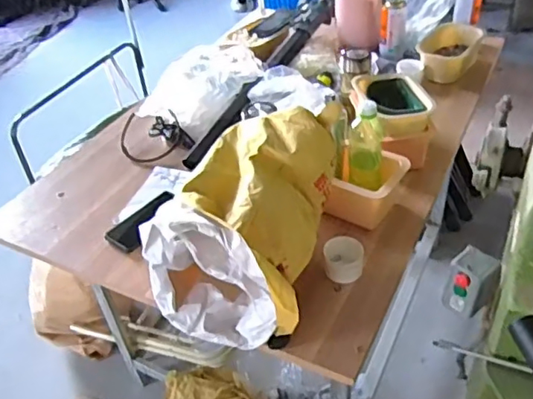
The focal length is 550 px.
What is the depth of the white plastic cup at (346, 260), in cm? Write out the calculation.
Edges: (343, 235), (343, 284)
True size ≈ 8.2 cm
Size in pixels = 284 - 235 = 49 px
Distance = focal length · true size / size in pixels = 550 · 8.2 / 49 = 92.0 cm
